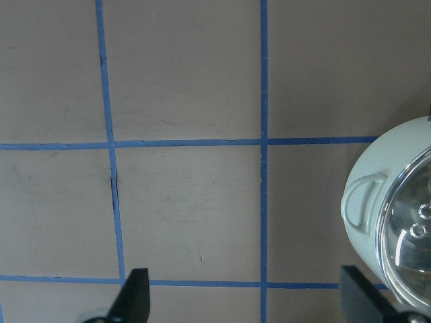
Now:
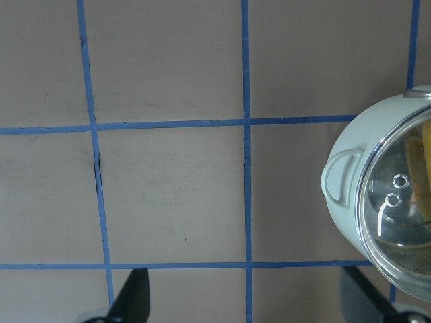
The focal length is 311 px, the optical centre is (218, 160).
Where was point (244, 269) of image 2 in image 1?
[258, 289]
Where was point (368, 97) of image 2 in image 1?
[389, 118]
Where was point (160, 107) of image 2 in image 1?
[177, 125]
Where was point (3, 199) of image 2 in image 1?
[22, 213]
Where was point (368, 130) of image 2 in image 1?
[390, 156]
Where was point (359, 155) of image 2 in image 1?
[381, 182]
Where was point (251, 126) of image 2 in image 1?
[268, 146]
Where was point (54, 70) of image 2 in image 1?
[74, 88]
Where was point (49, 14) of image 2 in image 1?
[70, 33]
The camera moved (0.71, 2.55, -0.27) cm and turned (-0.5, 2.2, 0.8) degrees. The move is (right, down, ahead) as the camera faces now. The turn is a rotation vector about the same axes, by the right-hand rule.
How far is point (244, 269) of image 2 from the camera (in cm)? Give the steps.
Match in image 1: (258, 289)
Lens distortion: small
Corrected for the turn = (258, 289) rotated by (0.5, -2.2, -0.8) degrees = (248, 285)
Shift in y = 285 - 269 = 16 px
Pixels from centre = 285 - 160 = 125 px
Depth = (focal length * move down - pixels from centre * move ahead) / shift = (311 * 2.55 - 125 * (-0.27)) / 16 = (793.05 - (-33.75)) / 16 = 826.8 / 16 = 51.7 cm
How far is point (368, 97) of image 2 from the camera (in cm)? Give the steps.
Match in image 1: (389, 118)
Lens distortion: small
Corrected for the turn = (389, 118) rotated by (0.5, -2.2, -0.8) degrees = (373, 114)
Shift in y = 114 - 97 = 17 px
Pixels from centre = 114 - 160 = -46 px
Depth = (focal length * move down - pixels from centre * move ahead) / shift = (311 * 2.55 - (-46) * (-0.27)) / 17 = (793.05 - 12.42) / 17 = 780.63 / 17 = 45.9 cm
